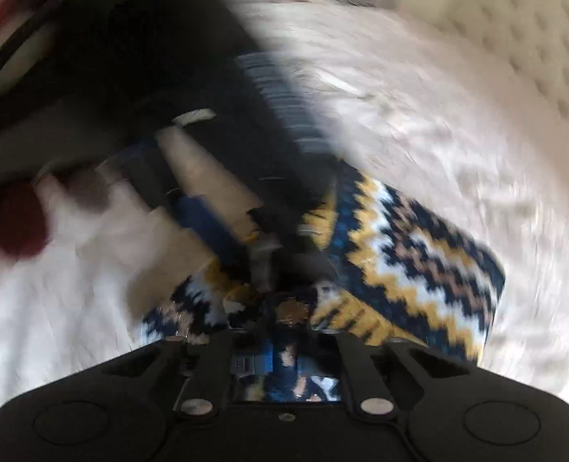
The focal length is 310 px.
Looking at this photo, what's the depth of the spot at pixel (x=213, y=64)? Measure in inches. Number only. 2.8
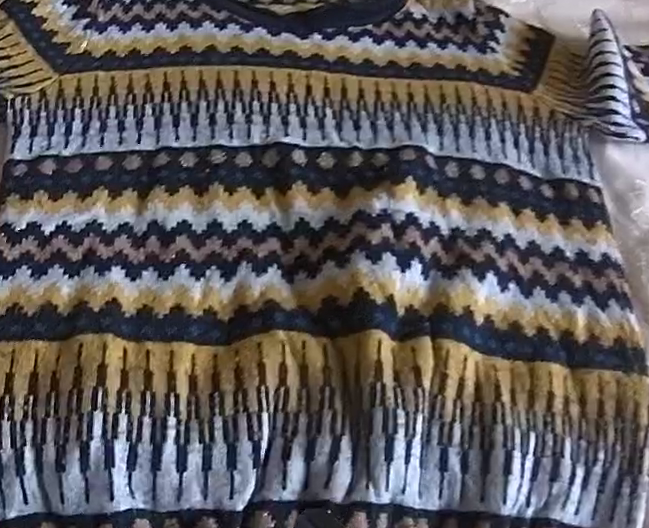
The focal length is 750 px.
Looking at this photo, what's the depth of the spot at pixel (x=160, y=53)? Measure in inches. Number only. 20.1
